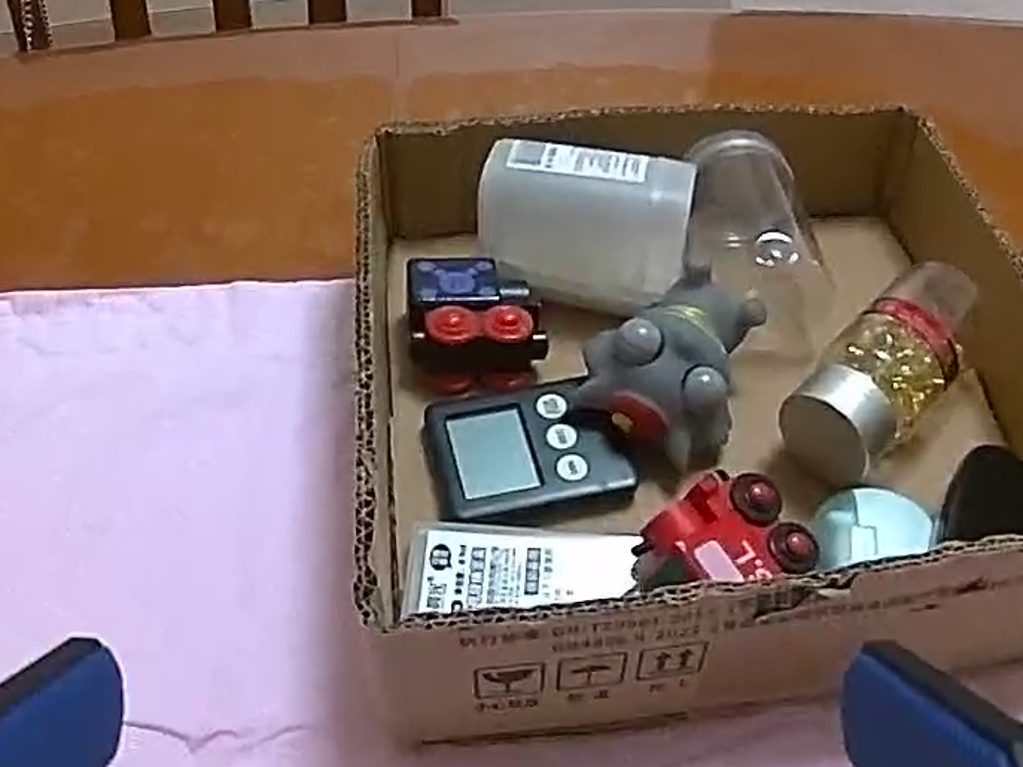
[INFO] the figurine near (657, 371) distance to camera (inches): 14.8
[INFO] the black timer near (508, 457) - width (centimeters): 6.4
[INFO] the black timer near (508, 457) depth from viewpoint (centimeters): 38.4
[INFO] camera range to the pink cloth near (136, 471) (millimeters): 415
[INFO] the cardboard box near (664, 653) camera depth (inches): 12.0
